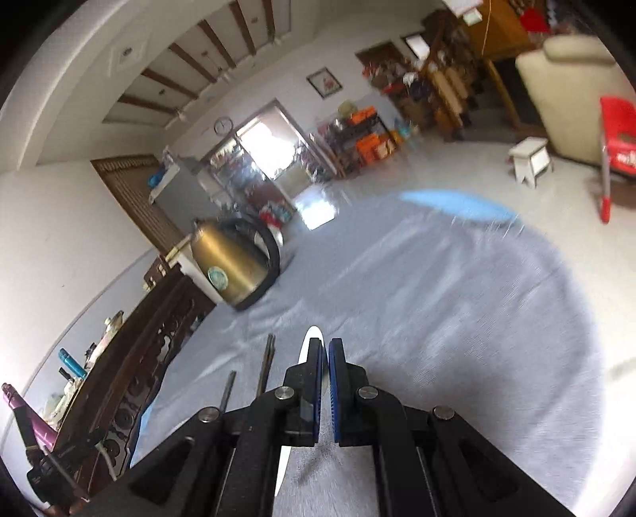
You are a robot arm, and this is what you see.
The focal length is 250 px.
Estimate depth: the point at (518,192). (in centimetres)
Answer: About 105.3 cm.
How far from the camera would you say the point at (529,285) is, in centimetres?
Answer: Close to 16.1 cm.
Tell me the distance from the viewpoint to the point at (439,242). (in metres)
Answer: Roughly 0.291 m.
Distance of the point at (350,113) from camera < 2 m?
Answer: Nope
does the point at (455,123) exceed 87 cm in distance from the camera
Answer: Yep
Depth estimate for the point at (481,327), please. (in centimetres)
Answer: About 17.4 cm from the camera.
